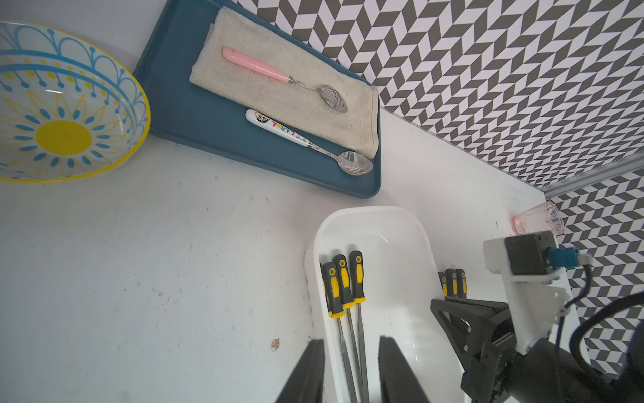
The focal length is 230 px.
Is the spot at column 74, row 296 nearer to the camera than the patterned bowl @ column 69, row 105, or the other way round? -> the spot at column 74, row 296
